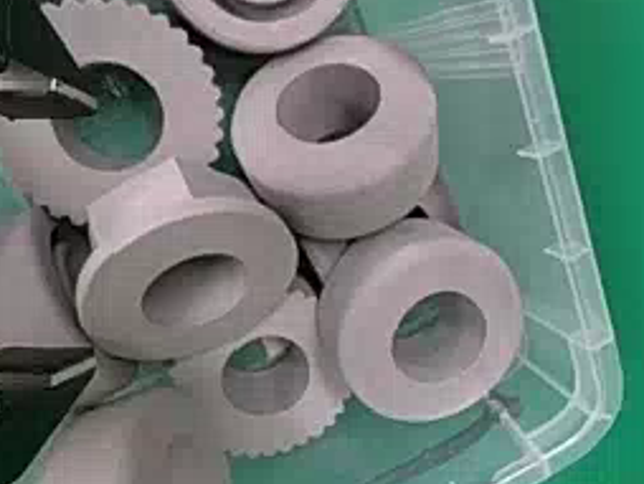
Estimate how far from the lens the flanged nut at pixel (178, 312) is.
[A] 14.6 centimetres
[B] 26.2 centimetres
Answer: [B] 26.2 centimetres
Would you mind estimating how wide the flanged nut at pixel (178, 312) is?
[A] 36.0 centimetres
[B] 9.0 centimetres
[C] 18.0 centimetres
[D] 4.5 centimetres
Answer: [B] 9.0 centimetres
